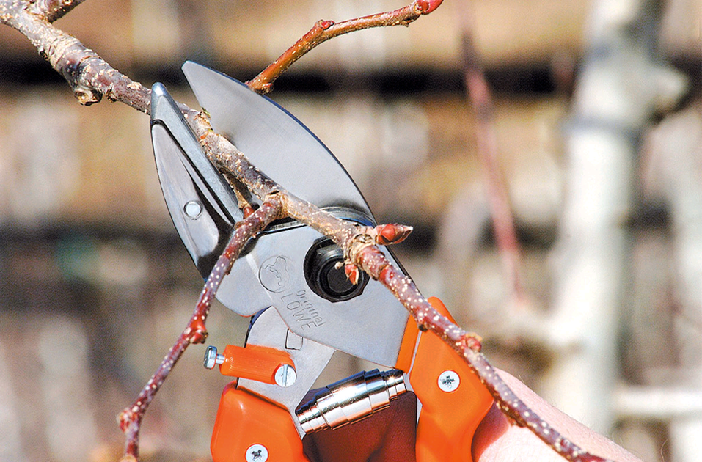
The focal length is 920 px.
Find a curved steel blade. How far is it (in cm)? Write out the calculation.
Location: (286, 245)
Edges: (185, 64), (389, 366)
Size in the image = sqrt((389 - 185)^2 + (366 - 64)^2) = 364 px
Physical size ≈ 9.1 cm
Distance = focal length * physical size / size in the image = 920 * 9.1 / 364 = 23.0 cm
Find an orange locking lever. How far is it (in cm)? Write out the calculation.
Location: (253, 364)
Edges: (205, 356), (294, 370)
Size in the image = sqrt((294 - 205)^2 + (370 - 356)^2) = 90 px
Physical size ≈ 2.3 cm
Distance = focal length * physical size / size in the image = 920 * 2.3 / 90 = 23.5 cm
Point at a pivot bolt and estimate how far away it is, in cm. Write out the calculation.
Location: (330, 273)
Edges: (310, 247), (351, 298)
Size in the image = sqrt((351 - 310)^2 + (298 - 247)^2) = 65 px
Physical size ≈ 1.6 cm
Distance = focal length * physical size / size in the image = 920 * 1.6 / 65 = 22.6 cm
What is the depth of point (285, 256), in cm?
22.9
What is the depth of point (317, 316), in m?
0.231
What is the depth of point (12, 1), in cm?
25.0
